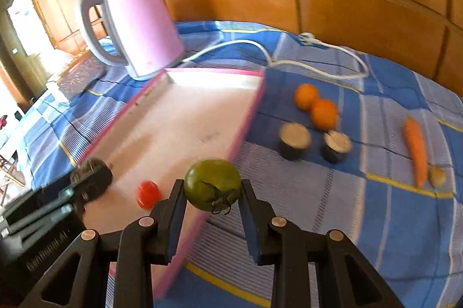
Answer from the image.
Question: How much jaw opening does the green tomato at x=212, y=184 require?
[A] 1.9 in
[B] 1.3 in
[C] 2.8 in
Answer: [B]

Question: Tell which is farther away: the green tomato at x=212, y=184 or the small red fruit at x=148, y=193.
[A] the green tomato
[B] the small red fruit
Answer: [B]

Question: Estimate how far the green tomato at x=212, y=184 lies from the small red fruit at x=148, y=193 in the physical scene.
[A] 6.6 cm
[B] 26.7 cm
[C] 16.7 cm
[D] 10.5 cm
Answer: [D]

